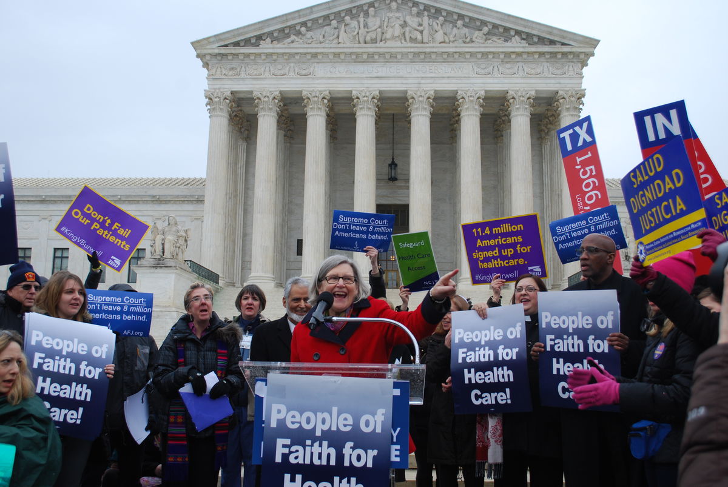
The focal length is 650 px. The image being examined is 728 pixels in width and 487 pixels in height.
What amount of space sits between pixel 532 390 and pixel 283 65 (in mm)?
29398

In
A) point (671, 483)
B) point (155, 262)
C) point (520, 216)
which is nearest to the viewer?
point (671, 483)

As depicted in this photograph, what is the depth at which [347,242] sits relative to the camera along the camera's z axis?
526 inches

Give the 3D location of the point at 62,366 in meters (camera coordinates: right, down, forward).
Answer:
(-2.78, 1.14, 6.04)

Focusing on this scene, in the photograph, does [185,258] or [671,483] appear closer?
[671,483]

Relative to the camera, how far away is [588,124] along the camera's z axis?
11.8 metres

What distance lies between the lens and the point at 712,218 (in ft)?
26.3

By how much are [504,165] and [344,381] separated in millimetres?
33345

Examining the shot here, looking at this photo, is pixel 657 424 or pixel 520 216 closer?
pixel 657 424

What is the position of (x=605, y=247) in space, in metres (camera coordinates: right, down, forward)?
(2.32, 0.03, 6.29)

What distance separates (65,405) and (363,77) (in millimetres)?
29041

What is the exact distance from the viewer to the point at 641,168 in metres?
7.11

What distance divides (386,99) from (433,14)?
512 centimetres

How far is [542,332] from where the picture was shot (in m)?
6.17

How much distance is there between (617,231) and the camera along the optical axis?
10.1m

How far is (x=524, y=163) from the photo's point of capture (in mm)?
32031

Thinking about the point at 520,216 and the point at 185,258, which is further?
the point at 185,258

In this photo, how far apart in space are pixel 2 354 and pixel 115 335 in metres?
2.10

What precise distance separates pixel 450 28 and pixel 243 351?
1163 inches

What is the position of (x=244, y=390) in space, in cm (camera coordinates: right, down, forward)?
(-134, 166, 738)

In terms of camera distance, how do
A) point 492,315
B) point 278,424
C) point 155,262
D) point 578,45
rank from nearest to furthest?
point 278,424
point 492,315
point 155,262
point 578,45

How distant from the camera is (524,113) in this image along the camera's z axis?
32.6 meters

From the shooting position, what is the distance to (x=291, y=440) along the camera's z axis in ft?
12.6
